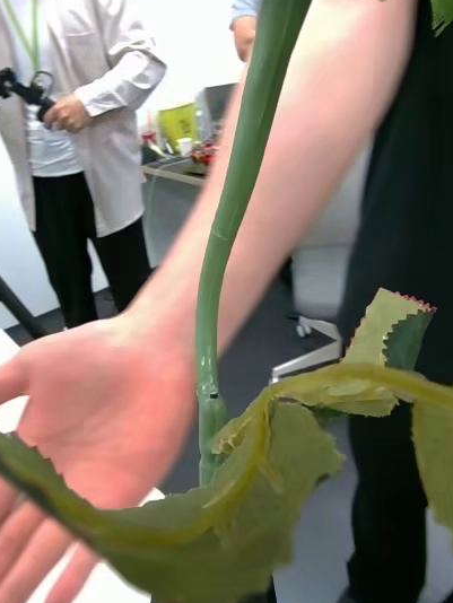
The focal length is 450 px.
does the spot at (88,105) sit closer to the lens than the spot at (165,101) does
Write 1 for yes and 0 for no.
1
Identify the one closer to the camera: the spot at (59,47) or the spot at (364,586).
The spot at (364,586) is in front.
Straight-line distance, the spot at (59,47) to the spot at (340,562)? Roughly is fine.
Close to 5 ft.
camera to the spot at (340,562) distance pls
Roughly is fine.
4 ft or so.
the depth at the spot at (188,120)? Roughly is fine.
About 8 ft.
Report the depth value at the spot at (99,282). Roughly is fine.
The depth is 8 ft.
